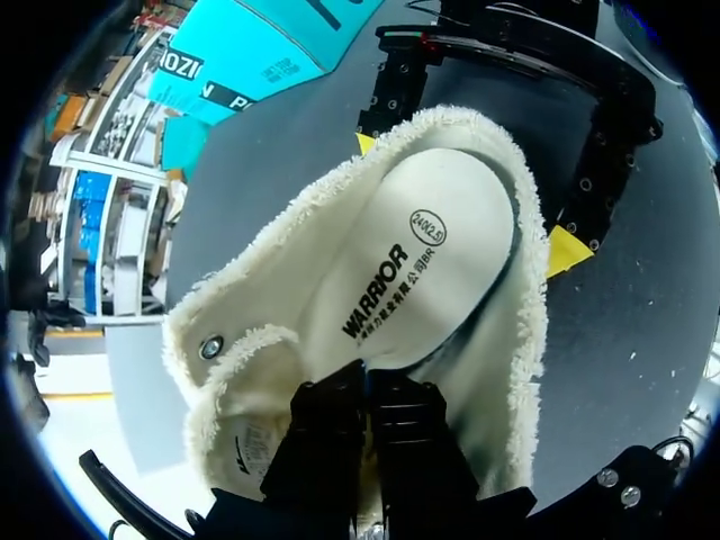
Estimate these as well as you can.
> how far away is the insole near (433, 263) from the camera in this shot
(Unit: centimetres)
8.6 centimetres
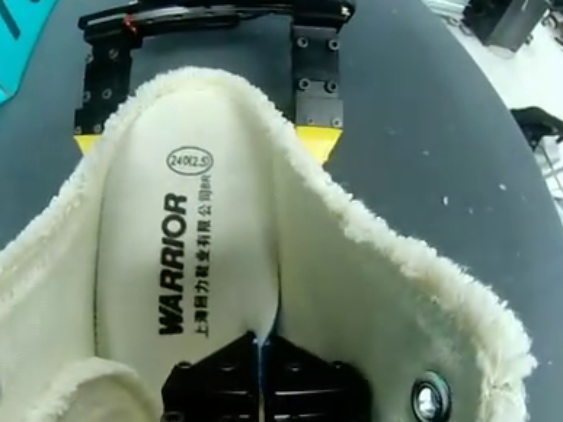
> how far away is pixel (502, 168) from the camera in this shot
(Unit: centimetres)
17.2 centimetres
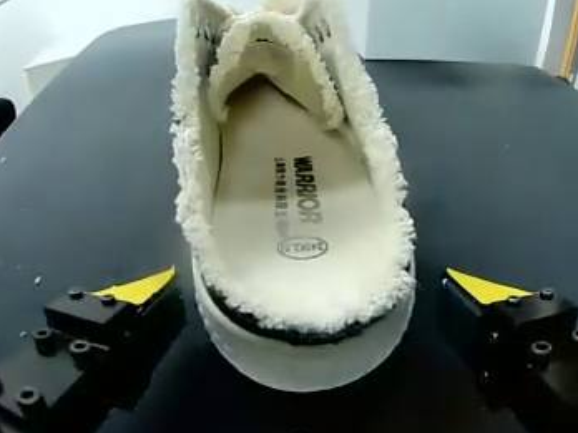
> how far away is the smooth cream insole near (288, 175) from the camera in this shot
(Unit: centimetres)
15.6 centimetres
